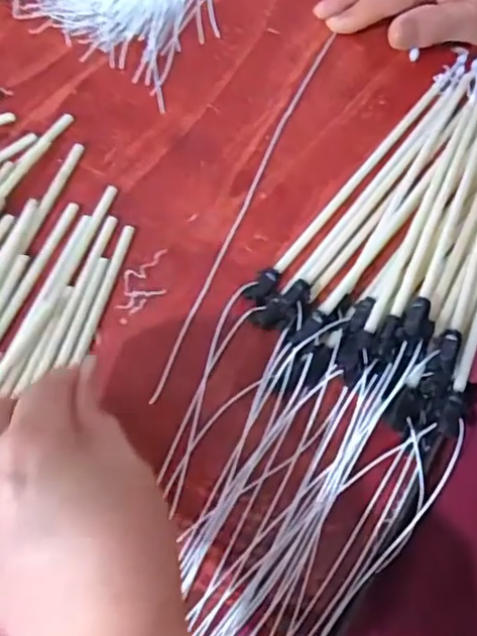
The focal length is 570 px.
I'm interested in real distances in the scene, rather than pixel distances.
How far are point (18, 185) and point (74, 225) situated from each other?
0.046m

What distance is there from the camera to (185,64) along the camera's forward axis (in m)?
0.400

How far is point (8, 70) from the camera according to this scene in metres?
0.415

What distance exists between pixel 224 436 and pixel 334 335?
0.272ft

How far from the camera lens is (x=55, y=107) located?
0.403 meters

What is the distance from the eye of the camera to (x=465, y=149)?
1.125 feet

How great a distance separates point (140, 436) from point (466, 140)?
0.870 feet

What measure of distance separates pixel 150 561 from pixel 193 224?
205 millimetres

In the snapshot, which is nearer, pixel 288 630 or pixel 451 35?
pixel 288 630

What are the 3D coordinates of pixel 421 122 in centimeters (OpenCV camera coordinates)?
(11.9, -12.7, 35.2)

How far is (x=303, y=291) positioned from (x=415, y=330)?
7.1 centimetres

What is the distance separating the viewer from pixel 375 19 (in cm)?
36.8

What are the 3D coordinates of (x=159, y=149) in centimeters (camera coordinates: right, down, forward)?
(-4.9, -11.1, 38.1)

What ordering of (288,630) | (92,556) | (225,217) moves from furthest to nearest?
(225,217) → (288,630) → (92,556)

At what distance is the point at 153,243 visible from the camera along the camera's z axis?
36.1 cm

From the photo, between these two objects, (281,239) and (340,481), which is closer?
(340,481)

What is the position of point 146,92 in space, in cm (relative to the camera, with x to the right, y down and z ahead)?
(-6.0, -15.5, 39.6)

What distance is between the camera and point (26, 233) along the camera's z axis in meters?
0.373

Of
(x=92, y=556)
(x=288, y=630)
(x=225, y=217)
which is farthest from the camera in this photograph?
(x=225, y=217)

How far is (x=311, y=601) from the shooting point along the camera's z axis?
29.4cm

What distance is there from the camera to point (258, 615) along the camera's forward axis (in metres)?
0.292

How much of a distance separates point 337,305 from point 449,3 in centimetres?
20.0

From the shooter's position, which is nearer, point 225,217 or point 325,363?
point 325,363
